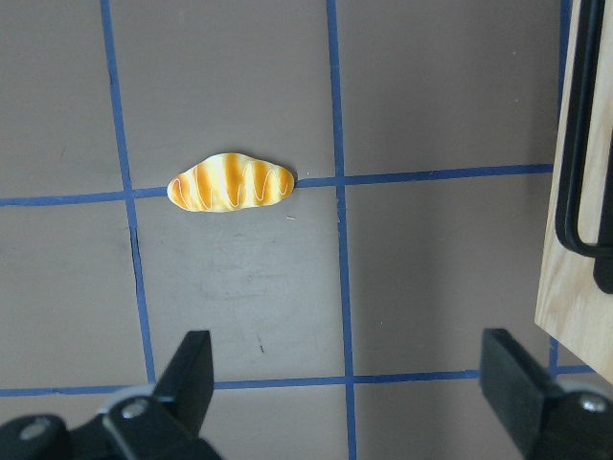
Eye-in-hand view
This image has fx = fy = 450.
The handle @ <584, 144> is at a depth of 25 cm.
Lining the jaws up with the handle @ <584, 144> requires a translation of 14 cm right and 7 cm up.
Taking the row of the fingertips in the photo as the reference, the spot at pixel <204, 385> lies below it.
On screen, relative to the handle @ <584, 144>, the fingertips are lower.
